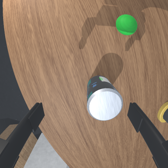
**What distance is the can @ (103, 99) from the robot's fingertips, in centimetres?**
around 5.6 cm

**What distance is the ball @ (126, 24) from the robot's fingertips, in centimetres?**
around 20.6 cm

